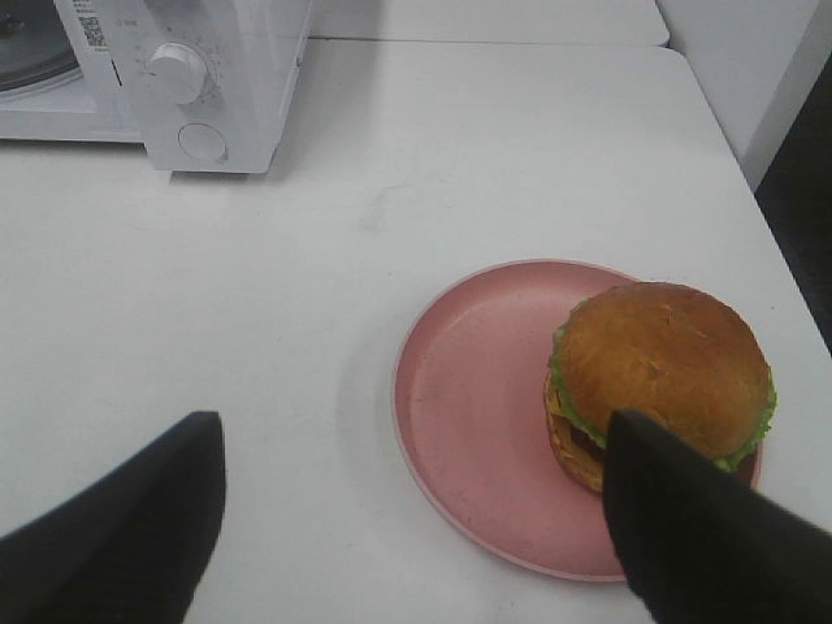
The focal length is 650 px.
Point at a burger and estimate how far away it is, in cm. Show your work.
Location: (663, 364)
Endpoints: (544, 399), (768, 363)
Apparent size = sqrt((768 - 544)^2 + (399 - 363)^2) = 227 px
Physical size ≈ 10.7 cm
Depth = focal length * physical size / apparent size = 650 * 10.7 / 227 = 30.6 cm
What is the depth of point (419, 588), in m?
0.326
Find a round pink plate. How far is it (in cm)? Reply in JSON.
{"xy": [467, 403], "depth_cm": 38.7}
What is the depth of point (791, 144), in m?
0.565
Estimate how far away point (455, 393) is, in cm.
39.1
